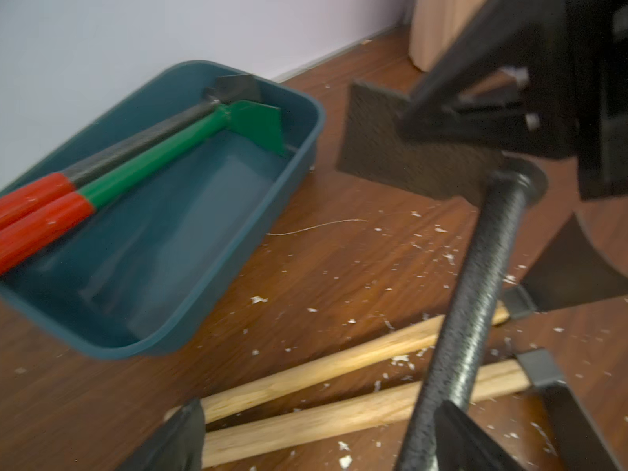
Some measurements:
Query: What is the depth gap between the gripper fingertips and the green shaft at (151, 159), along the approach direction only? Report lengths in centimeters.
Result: 26.6 centimeters
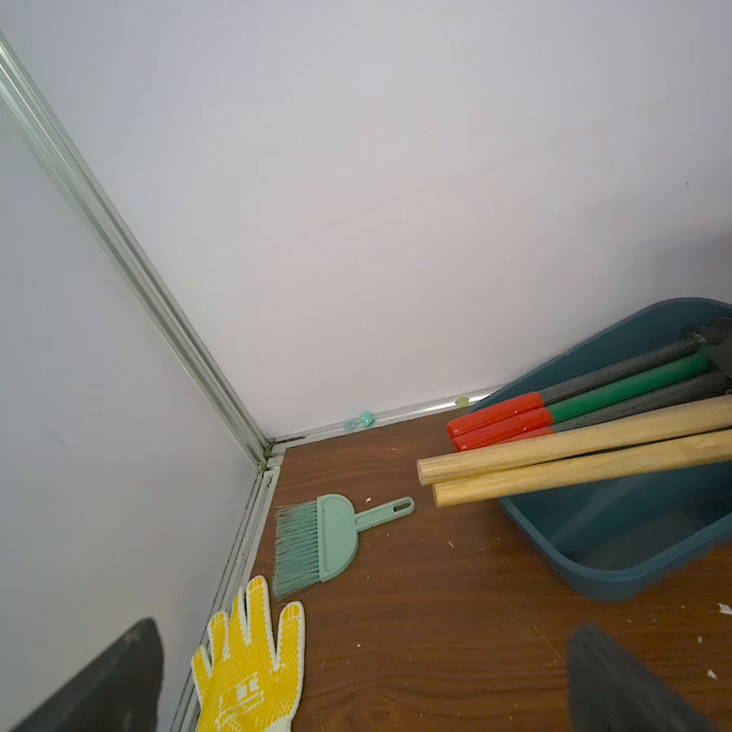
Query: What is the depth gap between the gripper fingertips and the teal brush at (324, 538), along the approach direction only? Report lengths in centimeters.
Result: 32.5 centimeters
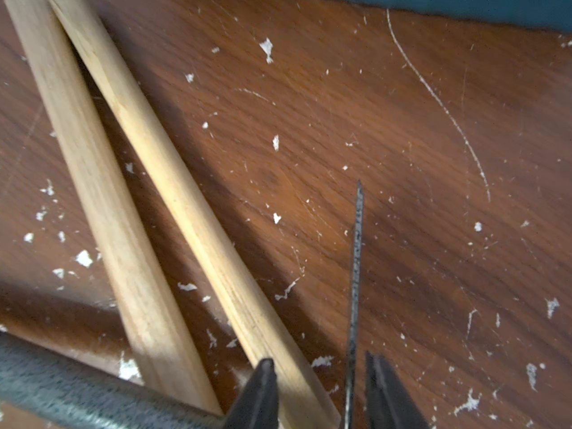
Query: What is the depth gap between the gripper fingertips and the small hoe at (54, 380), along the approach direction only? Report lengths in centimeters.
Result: 1.8 centimeters
